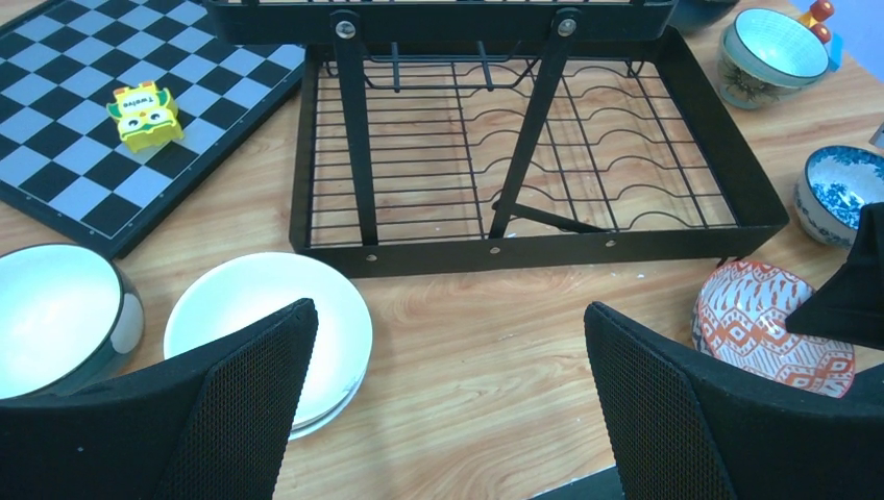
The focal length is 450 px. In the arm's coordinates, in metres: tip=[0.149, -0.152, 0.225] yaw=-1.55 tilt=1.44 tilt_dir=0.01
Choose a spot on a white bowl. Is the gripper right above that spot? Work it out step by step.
White bowl: pixel (72, 313)
Where the gripper would land: (423, 436)
Error right in the image: about -0.273 m
Error up in the image: about 0.074 m
Image right, in the arm's axes = (cos(yaw), sin(yaw)) = (cos(-1.55), sin(-1.55)) = (0.021, -1.000)
Image up, in the arm's axes = (-sin(yaw), cos(yaw)) = (1.000, 0.021)
Move = error right * image right + error up * image up = -0.273 * (0.021, -1.000) + 0.074 * (1.000, 0.021) = (0.068, 0.275) m
Target = tip + move = (0.149, -0.152) + (0.068, 0.275) = (0.217, 0.123) m
Length of the move = sqrt(0.068^2 + 0.275^2) = 0.283 m
Lined up (within 0.02 m)? 0.283 >= 0.02, so no
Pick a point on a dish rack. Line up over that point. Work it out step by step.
Dish rack: pixel (520, 138)
Where the gripper would land: (423, 436)
Error right in the image: about 0.042 m
Error up in the image: about 0.129 m
Image right, in the arm's axes = (cos(yaw), sin(yaw)) = (cos(-1.55), sin(-1.55)) = (0.021, -1.000)
Image up, in the arm's axes = (-sin(yaw), cos(yaw)) = (1.000, 0.021)
Move = error right * image right + error up * image up = 0.042 * (0.021, -1.000) + 0.129 * (1.000, 0.021) = (0.130, -0.039) m
Target = tip + move = (0.149, -0.152) + (0.130, -0.039) = (0.279, -0.191) m
Length of the move = sqrt(0.130^2 + (-0.039)^2) = 0.136 m
Lined up to begin with (within 0.02 m)? 0.136 >= 0.02, so no
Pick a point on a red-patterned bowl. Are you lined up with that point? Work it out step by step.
Red-patterned bowl: pixel (753, 292)
Where the gripper would land: (423, 436)
Error right in the image: about 0.263 m
Error up in the image: about 0.113 m
Image right, in the arm's axes = (cos(yaw), sin(yaw)) = (cos(-1.55), sin(-1.55)) = (0.021, -1.000)
Image up, in the arm's axes = (-sin(yaw), cos(yaw)) = (1.000, 0.021)
Move = error right * image right + error up * image up = 0.263 * (0.021, -1.000) + 0.113 * (1.000, 0.021) = (0.119, -0.261) m
Target = tip + move = (0.149, -0.152) + (0.119, -0.261) = (0.268, -0.413) m
Length of the move = sqrt(0.119^2 + (-0.261)^2) = 0.287 m
Lined up (within 0.02 m)? 0.287 >= 0.02, so no
